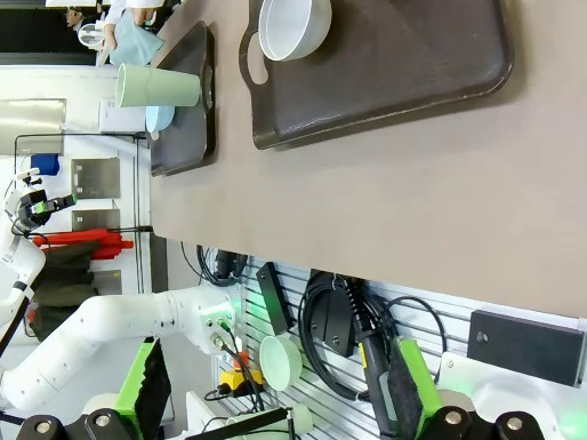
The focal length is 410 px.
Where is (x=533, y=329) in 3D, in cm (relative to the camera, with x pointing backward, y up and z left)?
(-40.0, -12.0, -27.1)

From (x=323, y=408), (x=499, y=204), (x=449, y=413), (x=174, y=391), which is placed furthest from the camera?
(x=174, y=391)

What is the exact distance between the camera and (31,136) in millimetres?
3334

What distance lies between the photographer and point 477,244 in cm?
32.6

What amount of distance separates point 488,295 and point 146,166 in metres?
4.228

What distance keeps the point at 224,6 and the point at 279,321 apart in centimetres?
63.5

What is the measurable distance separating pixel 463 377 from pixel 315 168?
329mm

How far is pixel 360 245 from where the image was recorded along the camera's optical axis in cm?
44.9

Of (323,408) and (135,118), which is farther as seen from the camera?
(135,118)

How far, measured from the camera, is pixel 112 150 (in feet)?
12.713

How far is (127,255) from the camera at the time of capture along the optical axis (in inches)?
163.77

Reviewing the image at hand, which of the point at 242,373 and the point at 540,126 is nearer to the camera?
the point at 540,126

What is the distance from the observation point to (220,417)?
1065mm

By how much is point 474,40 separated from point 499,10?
0.118ft

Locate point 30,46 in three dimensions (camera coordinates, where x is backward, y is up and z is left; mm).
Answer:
(-3195, 1711, 2515)

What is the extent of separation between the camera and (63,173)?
11.747 ft

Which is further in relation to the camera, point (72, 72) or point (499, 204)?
point (72, 72)

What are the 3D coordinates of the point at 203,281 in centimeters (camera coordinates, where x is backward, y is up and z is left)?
(-110.8, -16.9, 24.5)

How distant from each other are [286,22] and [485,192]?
325 millimetres

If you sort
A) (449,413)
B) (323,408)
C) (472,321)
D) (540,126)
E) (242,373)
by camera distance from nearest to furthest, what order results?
(449,413)
(540,126)
(472,321)
(323,408)
(242,373)

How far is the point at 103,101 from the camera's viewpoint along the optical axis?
3745mm

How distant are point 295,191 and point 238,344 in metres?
0.576

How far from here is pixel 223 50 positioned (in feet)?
2.325
